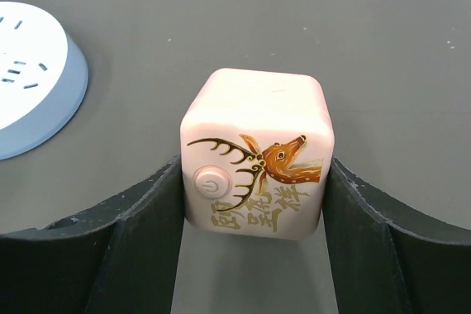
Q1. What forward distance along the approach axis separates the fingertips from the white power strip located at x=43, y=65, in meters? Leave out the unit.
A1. 0.070

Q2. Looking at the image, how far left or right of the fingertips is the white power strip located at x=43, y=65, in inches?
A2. 5.1 to the left

